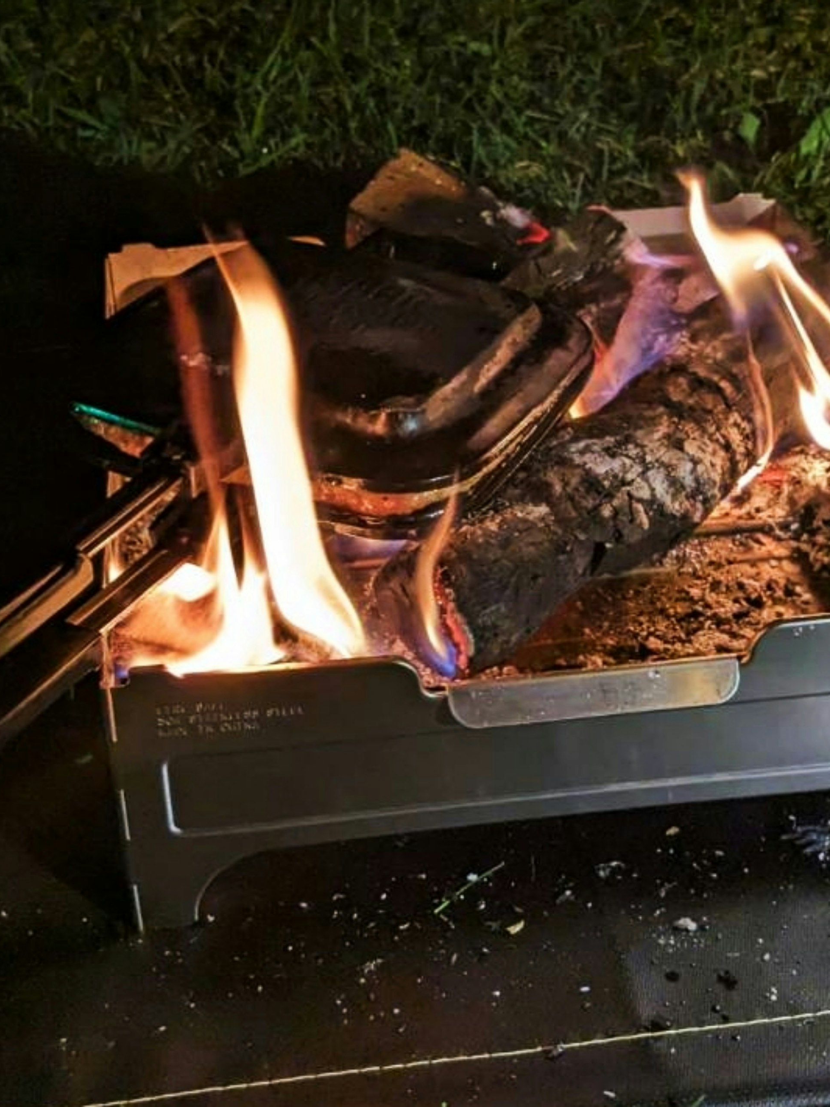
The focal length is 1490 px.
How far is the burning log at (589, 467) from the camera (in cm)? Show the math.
Endpoints: (377, 631), (742, 339)
Physical size ≈ 20.2 cm
Apparent size = √((742 - 377)² + (631 - 339)²) = 467 px
Depth = focal length · physical size / apparent size = 1490 · 20.2 / 467 = 64.4 cm
